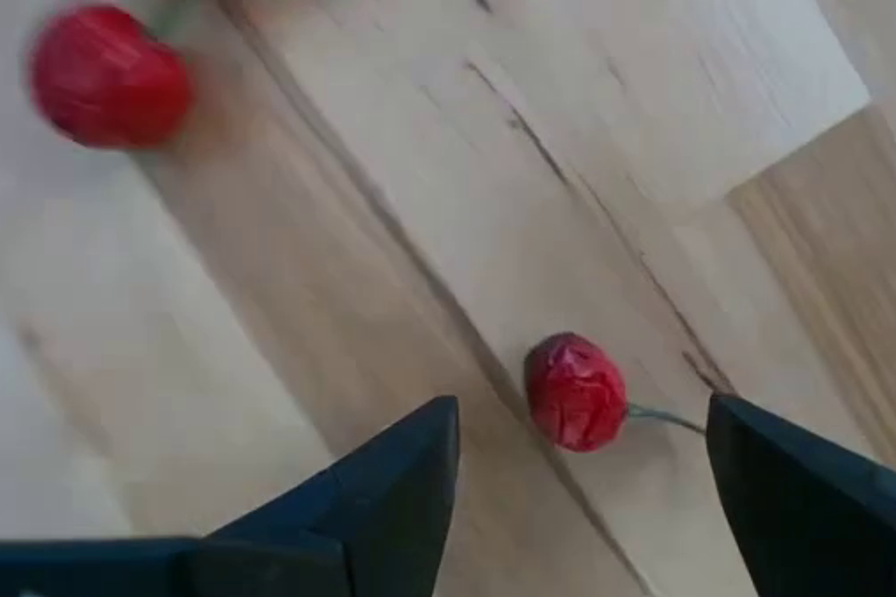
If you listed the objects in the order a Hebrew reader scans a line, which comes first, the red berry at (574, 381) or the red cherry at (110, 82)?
the red berry
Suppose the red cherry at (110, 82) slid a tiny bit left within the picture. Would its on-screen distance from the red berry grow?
yes
